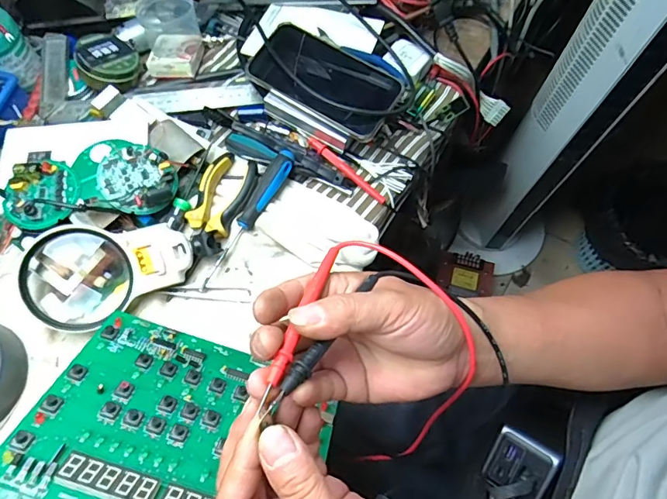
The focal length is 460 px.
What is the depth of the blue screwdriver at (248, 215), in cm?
46.6
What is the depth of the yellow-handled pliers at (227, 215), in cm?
46.9
